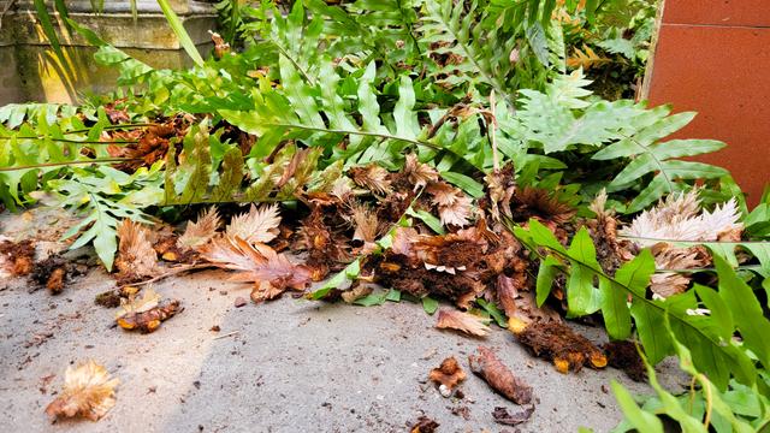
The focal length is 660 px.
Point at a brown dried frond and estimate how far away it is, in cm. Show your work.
Location: (683, 221)
Endpoints: (620, 231), (739, 215)
Apparent size = sqrt((739 - 620)^2 + (231 - 215)^2) = 120 px
Physical size: about 17.6 cm
Depth = focal length * physical size / apparent size = 660 * 17.6 / 120 = 96.8 cm
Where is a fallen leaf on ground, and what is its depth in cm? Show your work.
Location: (256, 266)
Endpoints: (206, 245), (306, 285)
Apparent size = sqrt((306 - 206)^2 + (285 - 245)^2) = 108 px
Physical size: about 15.6 cm
Depth = focal length * physical size / apparent size = 660 * 15.6 / 108 = 95.3 cm
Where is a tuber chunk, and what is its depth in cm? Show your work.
Location: (499, 377)
Endpoints: (471, 355), (531, 401)
Apparent size = sqrt((531 - 471)^2 + (401 - 355)^2) = 76 px
Physical size: about 8.8 cm
Depth = focal length * physical size / apparent size = 660 * 8.8 / 76 = 76.4 cm
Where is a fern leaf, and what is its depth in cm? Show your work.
Location: (652, 309)
Endpoints: (515, 227), (756, 377)
Apparent size = sqrt((756 - 515)^2 + (377 - 227)^2) = 284 px
Physical size: about 31.5 cm
Depth = focal length * physical size / apparent size = 660 * 31.5 / 284 = 73.2 cm
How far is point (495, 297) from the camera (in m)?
0.913
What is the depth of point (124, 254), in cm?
100.5
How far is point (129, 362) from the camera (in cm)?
79.1
